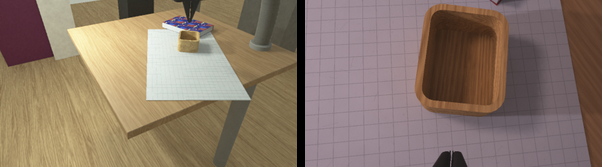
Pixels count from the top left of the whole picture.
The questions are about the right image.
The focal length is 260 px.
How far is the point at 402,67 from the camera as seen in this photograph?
12.41 inches

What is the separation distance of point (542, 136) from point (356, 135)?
21.3 cm

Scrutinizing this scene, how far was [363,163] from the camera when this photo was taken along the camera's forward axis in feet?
0.96

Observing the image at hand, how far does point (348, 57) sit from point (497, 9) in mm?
193

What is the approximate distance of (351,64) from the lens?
1.030 feet

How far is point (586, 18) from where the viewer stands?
1.116ft

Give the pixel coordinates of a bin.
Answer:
[462, 60]

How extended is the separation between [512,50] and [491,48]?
0.089ft

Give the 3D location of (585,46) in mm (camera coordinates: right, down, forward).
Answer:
(173, -49, 332)

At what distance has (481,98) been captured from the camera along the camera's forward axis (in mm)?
308

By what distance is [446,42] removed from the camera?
0.32m

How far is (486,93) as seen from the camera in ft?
1.02

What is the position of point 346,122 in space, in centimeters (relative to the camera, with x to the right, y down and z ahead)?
(-11.9, 4.3, 30.0)

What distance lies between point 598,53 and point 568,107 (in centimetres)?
8.8

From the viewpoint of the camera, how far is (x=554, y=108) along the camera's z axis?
1.024 ft
